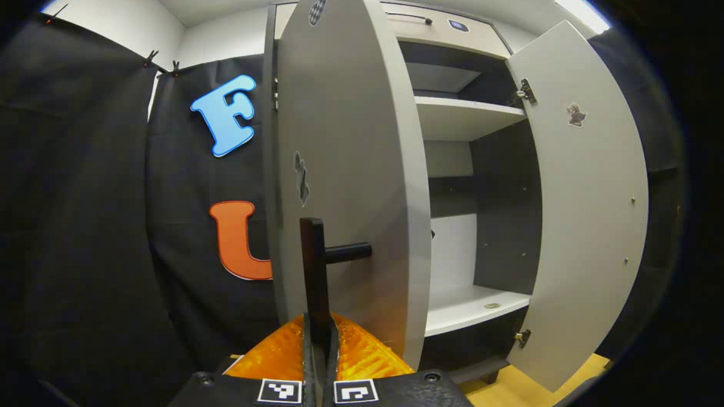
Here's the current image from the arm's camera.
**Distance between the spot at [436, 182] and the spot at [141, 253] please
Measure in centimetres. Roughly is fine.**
91

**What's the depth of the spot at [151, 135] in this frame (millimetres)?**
609

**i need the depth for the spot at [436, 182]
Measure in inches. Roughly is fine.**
25

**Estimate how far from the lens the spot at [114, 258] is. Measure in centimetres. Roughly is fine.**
41

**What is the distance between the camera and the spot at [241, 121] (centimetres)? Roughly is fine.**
72

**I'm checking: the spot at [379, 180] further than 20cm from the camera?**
Nope.

